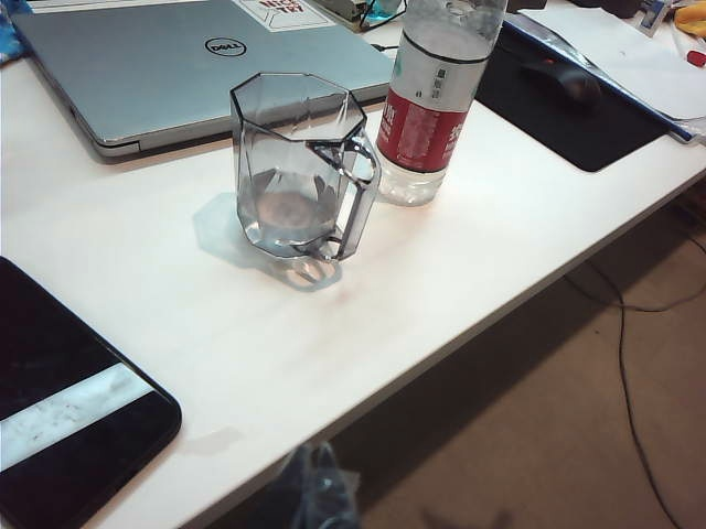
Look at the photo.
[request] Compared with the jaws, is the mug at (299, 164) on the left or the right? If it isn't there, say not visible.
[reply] left
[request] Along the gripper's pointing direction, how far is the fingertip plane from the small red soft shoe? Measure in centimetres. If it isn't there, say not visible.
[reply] not visible
